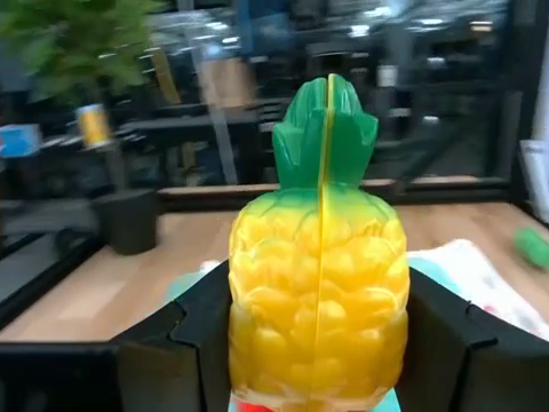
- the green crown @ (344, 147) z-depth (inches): 3
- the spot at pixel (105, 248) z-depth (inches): 24
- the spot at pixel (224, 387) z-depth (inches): 3
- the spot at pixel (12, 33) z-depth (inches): 17
